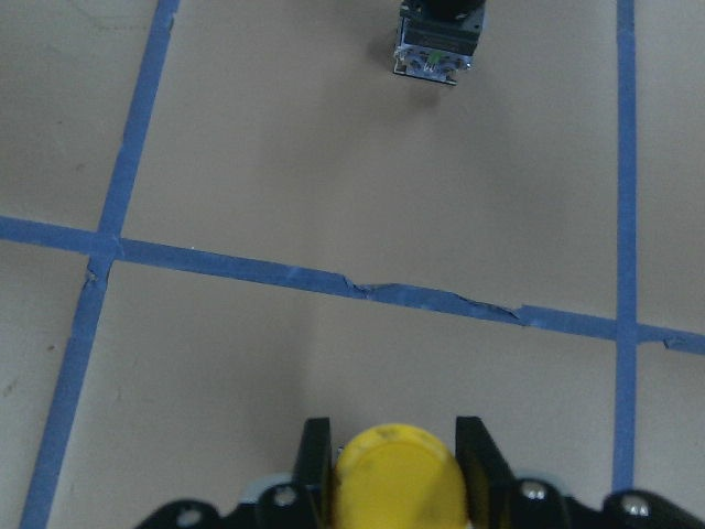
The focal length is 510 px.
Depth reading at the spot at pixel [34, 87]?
Its depth is about 9.0 inches.
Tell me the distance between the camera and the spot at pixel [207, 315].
Somewhere near 8.5 inches.
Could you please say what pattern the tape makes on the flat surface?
Straight, crossing lines like a grid
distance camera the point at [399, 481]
It's about 5.3 inches away.
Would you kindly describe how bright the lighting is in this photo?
The lighting is rather dim and muted.
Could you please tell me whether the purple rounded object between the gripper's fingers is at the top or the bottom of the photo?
It is at the bottom of the photo, but the object is yellow rather than purple.
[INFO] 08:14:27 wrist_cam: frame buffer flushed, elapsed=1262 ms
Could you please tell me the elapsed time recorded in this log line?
The elapsed time recorded is 1262 ms.
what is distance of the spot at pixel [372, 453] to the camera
Somewhere near 5.5 inches.
